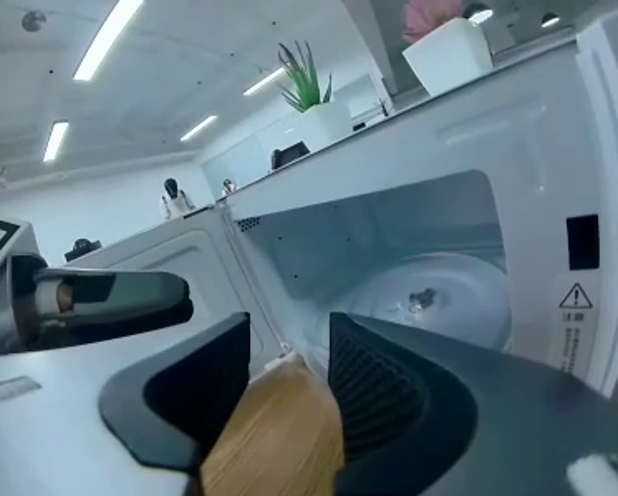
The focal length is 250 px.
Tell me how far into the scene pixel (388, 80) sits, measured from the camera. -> 12.5 ft
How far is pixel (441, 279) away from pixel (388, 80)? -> 15.7 ft
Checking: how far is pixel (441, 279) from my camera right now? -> 1.1 ft
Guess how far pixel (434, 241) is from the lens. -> 1.4 ft
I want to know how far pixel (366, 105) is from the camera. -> 13.8 ft
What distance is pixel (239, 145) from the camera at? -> 15.9 ft
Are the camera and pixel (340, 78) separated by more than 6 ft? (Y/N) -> Y
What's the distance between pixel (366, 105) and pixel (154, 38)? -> 12.3 ft
